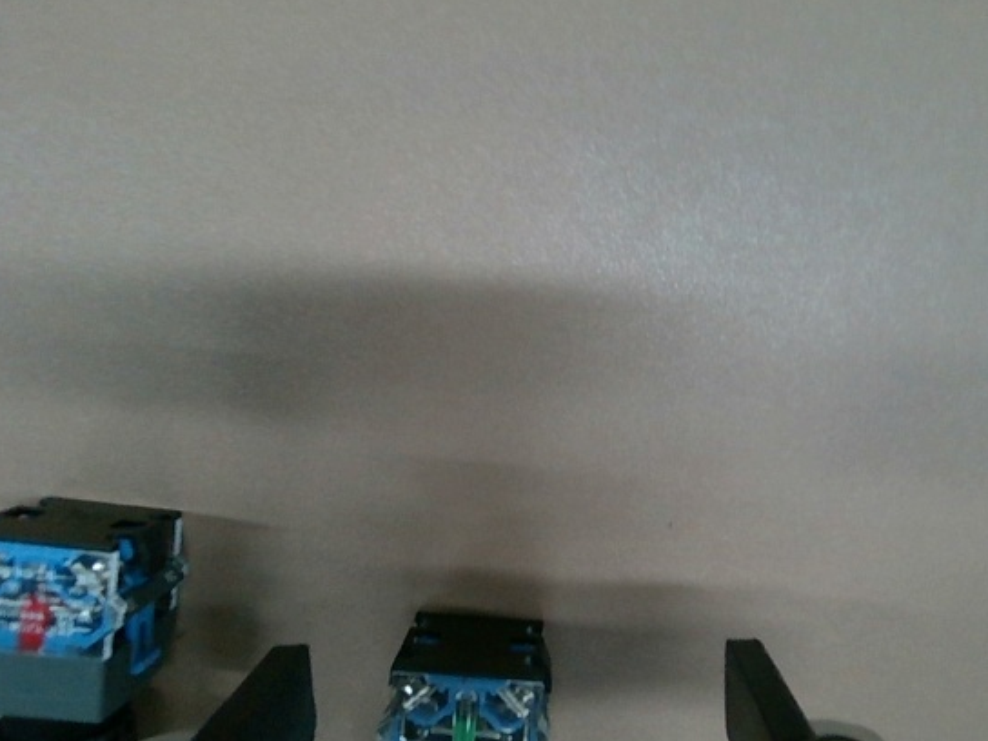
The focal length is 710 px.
Prompt: What is the current distance between the fingertips and the green-marked button at 462,731? Tell me briefly.
Response: My estimate: 2.1 centimetres.

Prompt: Am I supposed to move up or down in my camera frame to point at the red button at 60,605? Tell me briefly.
Response: Direction: up.

Prompt: For this image, determine the depth of the red button at 60,605. Tell me briefly.
Response: 14.6 centimetres or so.

Prompt: Is the red button at 60,605 on the left or right of the gripper as seen in the photo? Tell me briefly.
Response: My answer: left.

